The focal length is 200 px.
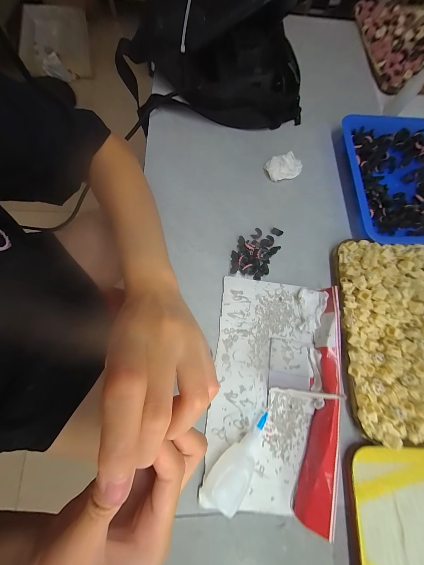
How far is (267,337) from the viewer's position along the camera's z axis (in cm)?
24.3

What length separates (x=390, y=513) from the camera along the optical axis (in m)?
0.207

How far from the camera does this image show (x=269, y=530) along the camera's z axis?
0.643 feet

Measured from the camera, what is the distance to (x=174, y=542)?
0.631 feet

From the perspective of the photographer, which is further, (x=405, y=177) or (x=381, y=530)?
(x=405, y=177)

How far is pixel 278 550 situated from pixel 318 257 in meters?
0.319

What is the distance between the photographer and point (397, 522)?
0.671 feet

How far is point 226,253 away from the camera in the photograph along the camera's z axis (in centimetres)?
26.9

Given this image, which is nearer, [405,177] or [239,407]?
[239,407]

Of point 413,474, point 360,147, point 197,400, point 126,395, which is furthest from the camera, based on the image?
point 360,147

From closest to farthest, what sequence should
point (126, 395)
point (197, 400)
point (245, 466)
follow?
1. point (126, 395)
2. point (197, 400)
3. point (245, 466)

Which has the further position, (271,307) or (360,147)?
(360,147)

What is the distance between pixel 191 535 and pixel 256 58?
0.587 meters

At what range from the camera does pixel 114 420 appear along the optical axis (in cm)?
7.3

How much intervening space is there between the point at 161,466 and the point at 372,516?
25.3 centimetres

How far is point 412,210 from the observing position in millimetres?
287

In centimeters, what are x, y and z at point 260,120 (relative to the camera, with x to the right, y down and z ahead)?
(7.7, -25.6, 31.2)

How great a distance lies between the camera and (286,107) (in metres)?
0.316

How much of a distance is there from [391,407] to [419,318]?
105mm

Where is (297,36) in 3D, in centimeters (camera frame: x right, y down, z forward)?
(18.1, -52.2, 42.1)

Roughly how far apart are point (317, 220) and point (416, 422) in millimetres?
259

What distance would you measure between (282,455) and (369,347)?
0.158 metres

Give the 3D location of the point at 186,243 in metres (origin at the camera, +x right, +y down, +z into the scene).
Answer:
(-0.035, -0.053, 0.269)
